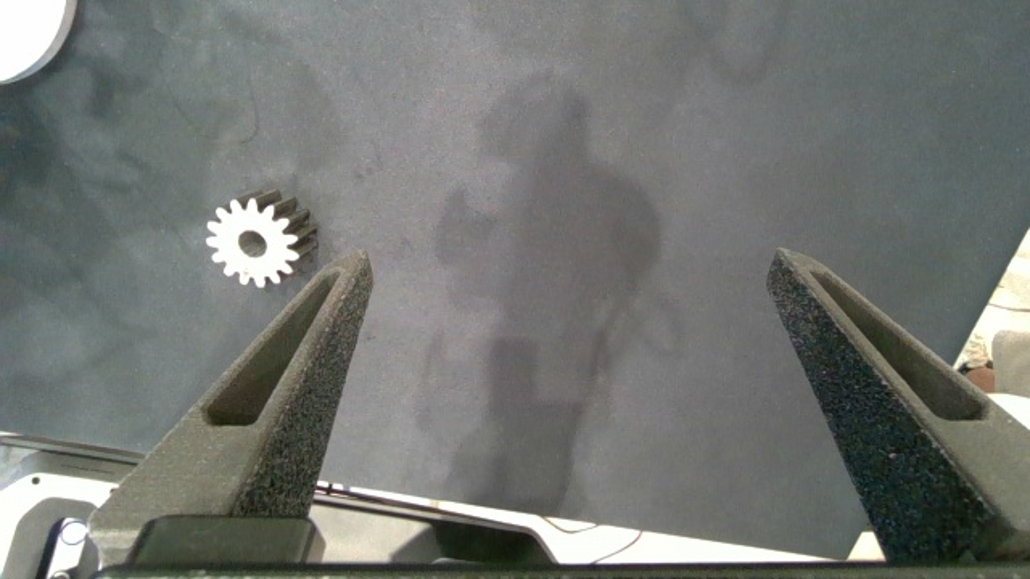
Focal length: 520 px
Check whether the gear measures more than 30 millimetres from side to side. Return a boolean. true
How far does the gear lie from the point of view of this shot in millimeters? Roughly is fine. about 298 millimetres
